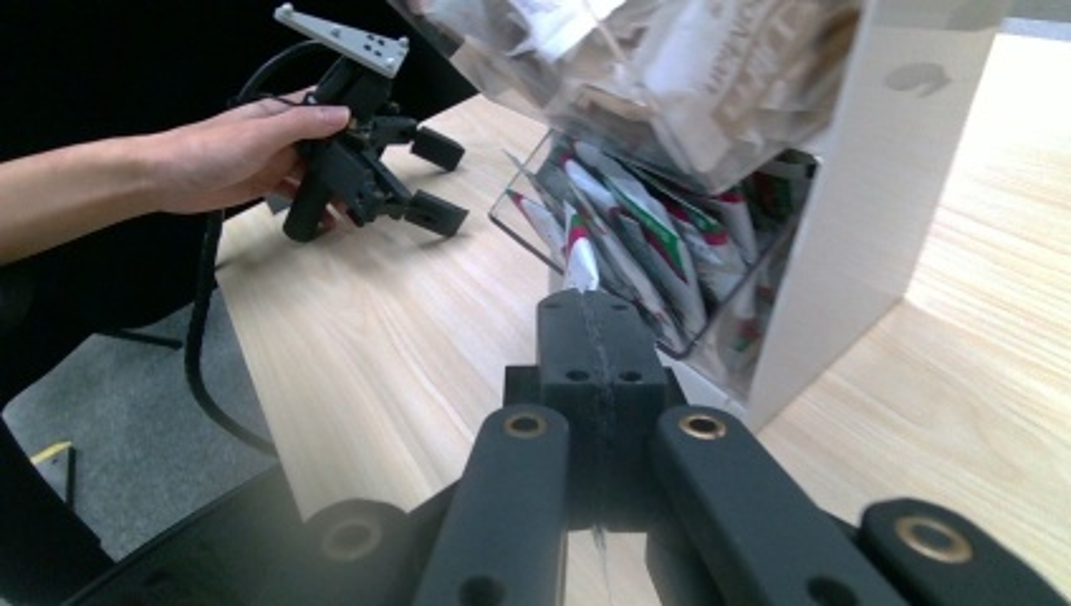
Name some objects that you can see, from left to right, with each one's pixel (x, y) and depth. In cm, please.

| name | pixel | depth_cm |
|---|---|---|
| clear plastic bin | [698, 94] | 12.8 |
| clear plastic bin | [726, 347] | 20.4 |

